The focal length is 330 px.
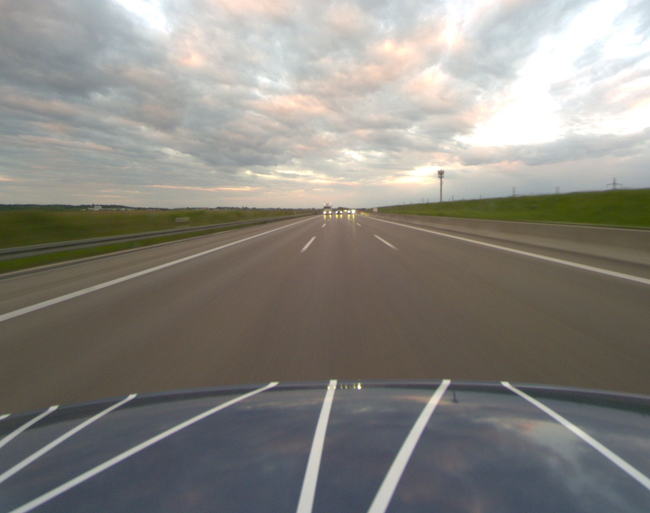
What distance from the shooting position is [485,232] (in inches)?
618

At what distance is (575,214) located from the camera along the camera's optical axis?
39531 mm

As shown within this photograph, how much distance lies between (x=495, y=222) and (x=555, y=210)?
37632 mm

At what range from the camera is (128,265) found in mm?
11541

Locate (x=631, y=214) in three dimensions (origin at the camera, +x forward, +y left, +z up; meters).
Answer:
(31.84, -30.24, 4.17)

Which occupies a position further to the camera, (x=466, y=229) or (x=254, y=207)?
(x=254, y=207)

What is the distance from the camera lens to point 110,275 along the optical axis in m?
9.78

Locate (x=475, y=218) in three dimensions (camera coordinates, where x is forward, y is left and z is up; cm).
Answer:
(1943, -893, 229)

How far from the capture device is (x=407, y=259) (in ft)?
34.8

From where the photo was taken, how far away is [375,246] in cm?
1433

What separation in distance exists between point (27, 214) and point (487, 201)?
74.3m

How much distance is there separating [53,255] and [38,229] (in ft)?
15.9

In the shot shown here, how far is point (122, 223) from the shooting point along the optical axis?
18.8 m

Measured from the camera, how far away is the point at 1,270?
9708 mm

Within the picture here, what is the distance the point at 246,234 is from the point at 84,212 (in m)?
9.60

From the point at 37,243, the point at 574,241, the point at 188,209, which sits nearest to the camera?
the point at 574,241

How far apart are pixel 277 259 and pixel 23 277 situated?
6.93 m

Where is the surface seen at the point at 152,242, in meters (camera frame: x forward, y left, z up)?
(17.35, 8.79, 0.79)

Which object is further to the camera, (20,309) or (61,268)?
(61,268)

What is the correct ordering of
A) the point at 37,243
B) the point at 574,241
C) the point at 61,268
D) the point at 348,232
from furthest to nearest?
the point at 348,232 → the point at 37,243 → the point at 61,268 → the point at 574,241

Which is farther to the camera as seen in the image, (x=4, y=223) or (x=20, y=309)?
(x=4, y=223)

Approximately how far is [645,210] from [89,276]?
43.3 meters

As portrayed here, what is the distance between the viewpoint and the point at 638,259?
7.70 m
